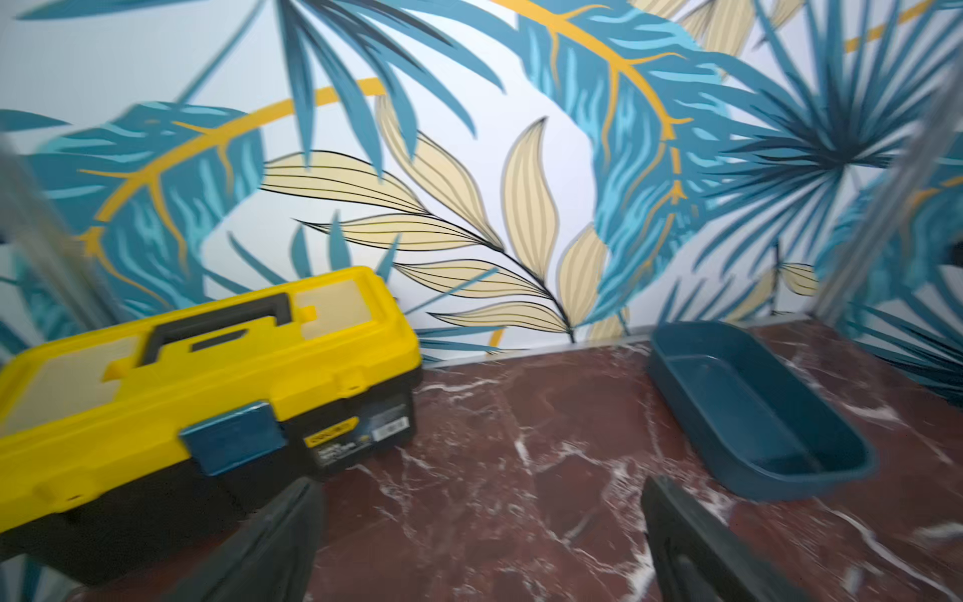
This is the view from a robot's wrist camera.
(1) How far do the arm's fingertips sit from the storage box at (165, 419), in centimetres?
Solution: 31.4 centimetres
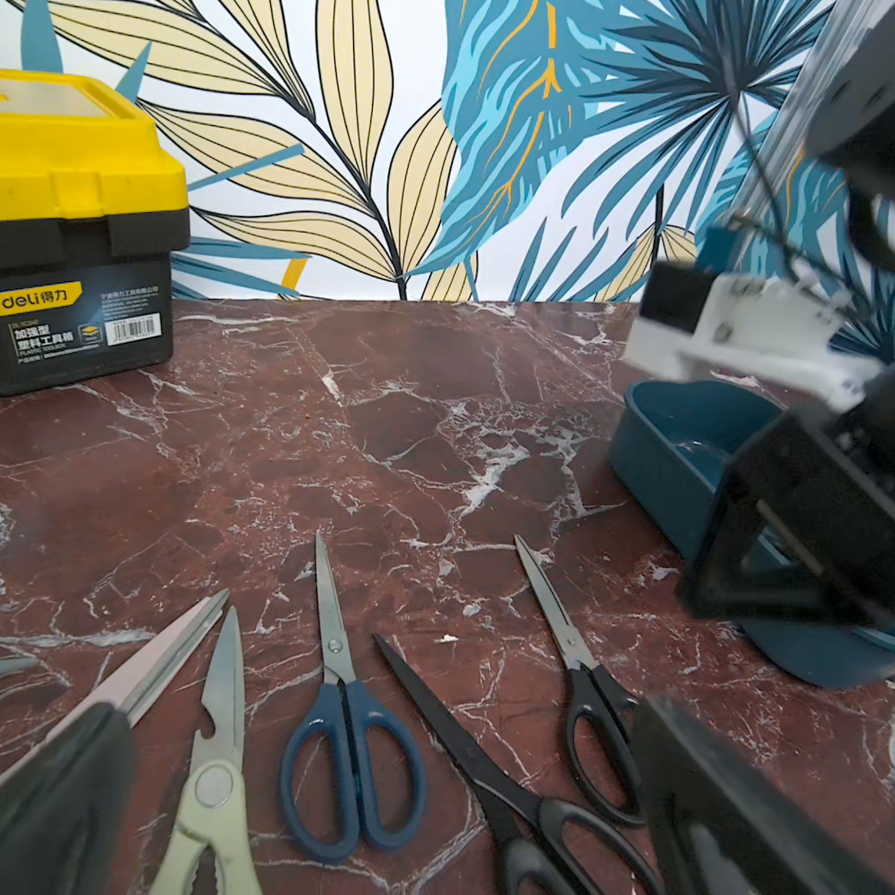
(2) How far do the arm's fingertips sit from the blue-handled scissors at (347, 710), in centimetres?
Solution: 18.7 centimetres
